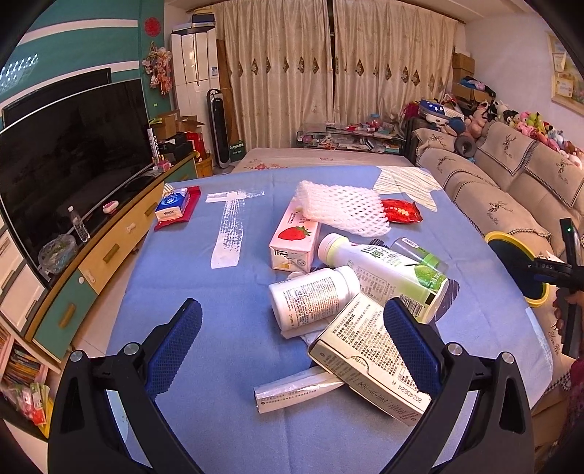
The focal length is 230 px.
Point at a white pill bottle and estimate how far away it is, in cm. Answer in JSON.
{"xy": [314, 296], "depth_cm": 19.3}
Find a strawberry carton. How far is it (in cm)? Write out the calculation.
Location: (294, 239)
Endpoints: (276, 231), (316, 244)
Size in pixels = sqrt((316 - 276)**2 + (244 - 231)**2) = 42 px
Physical size ~ 5.3 cm
Depth = focal length * physical size / size in pixels = 230 * 5.3 / 42 = 29.0 cm
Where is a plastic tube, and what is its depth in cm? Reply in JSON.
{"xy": [296, 388], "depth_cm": 14.1}
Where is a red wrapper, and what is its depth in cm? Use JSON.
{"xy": [401, 211], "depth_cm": 35.2}
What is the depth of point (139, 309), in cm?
23.0
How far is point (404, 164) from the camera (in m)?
2.005
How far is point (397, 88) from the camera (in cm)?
204.1
